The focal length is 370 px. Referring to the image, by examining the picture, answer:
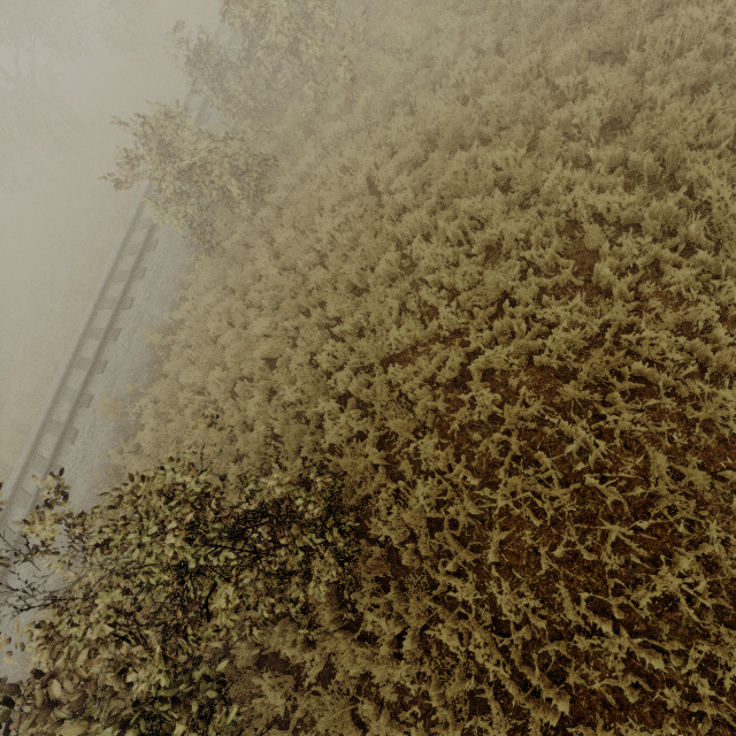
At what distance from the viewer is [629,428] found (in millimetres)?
4578

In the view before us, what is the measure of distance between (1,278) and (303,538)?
27138 millimetres

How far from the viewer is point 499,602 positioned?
4.41 meters

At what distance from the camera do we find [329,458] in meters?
6.62

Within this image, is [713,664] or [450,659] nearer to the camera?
[713,664]

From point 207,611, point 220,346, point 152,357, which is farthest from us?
point 152,357

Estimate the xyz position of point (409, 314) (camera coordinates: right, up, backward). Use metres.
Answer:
(0.75, 0.96, -6.60)

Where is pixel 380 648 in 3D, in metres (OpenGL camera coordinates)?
(0.16, -3.81, -5.00)

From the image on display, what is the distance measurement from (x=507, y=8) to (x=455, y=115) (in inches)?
131

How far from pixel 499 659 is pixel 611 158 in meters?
7.32

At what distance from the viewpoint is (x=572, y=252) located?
227 inches

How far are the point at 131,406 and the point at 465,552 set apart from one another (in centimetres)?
934

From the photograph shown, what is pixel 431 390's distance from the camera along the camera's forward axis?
6207 mm

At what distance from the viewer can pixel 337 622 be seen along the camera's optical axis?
560 cm

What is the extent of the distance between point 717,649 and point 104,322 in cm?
1508

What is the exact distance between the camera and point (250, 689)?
5.61 metres

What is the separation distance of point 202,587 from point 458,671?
3217mm

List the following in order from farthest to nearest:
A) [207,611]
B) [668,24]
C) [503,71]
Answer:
[503,71], [668,24], [207,611]

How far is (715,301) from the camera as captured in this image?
4555 millimetres

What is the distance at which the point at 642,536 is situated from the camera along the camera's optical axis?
429 cm

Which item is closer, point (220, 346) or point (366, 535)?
point (366, 535)

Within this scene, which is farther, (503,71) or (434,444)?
(503,71)
